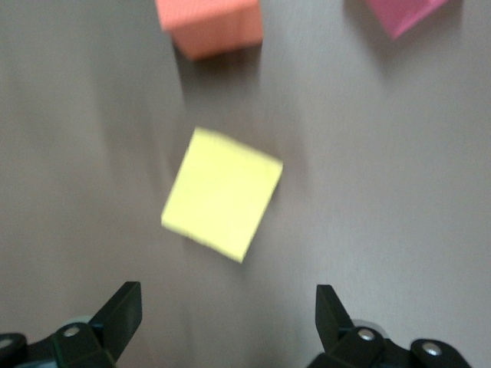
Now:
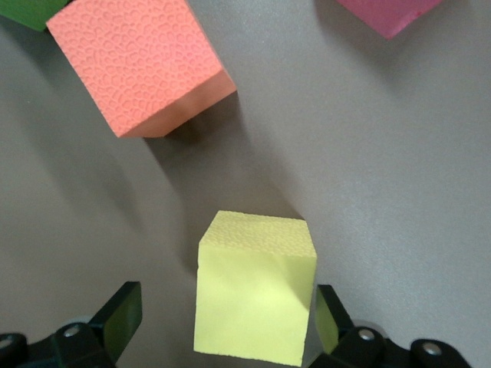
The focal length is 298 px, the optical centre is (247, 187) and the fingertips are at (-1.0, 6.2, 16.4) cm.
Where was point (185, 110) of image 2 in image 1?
[223, 33]
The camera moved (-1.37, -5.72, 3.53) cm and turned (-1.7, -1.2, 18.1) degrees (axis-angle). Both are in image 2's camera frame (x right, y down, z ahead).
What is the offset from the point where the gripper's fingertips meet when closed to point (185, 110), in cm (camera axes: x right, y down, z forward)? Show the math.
Same point in image 1: (223, 33)
Lens distortion: small
Without the rotation = (223, 33) rotated by (1.7, 1.2, -18.1) degrees = (180, 37)
Disparity in y = 37 − 110 = -73 px
Pixels from centre = 37 − 187 = -150 px
Depth = (focal length × move down − pixels from centre × move ahead) / disparity = (298 × (-5.72) − (-150) × 3.53) / (-73) = (-1704.56 − (-529.5)) / (-73) = -1175.06 / (-73) = 16.1 cm
Right of the camera = (x − centre x) × depth / focal length = (185 − 247) × 16.1 / 298 = -3.3 cm
Down from the camera = (y − centre y) × depth / focal length = (110 − 187) × 16.1 / 298 = -4.2 cm
Offset = (right, down, depth) − fingertips = (-3.3, -4.2, 16.1) − (-1.0, 6.2, 16.4) = (-2.3, -10.4, -0.3) cm
Between the fingers? no
